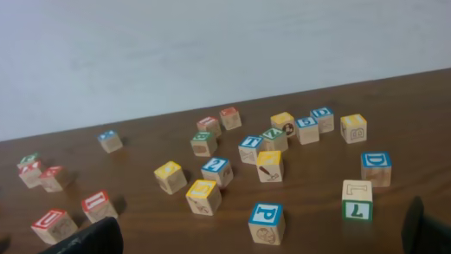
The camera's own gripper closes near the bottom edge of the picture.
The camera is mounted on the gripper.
(1) What's the sideways correction so the jaws line up with the red-lettered cube at (55, 227)?
Solution: Left: 24.9 cm.
(2) What's the sideways correction so the jaws line up with the pineapple-marked cube at (357, 202)?
Solution: Right: 9.9 cm.
(3) how far ahead of the gripper tips is the red-lettered cube at (55, 227) along its axis
Solution: Around 19.0 cm.
(4) Give me the depth of the pineapple-marked cube at (357, 202).
Solution: Around 28.7 cm.
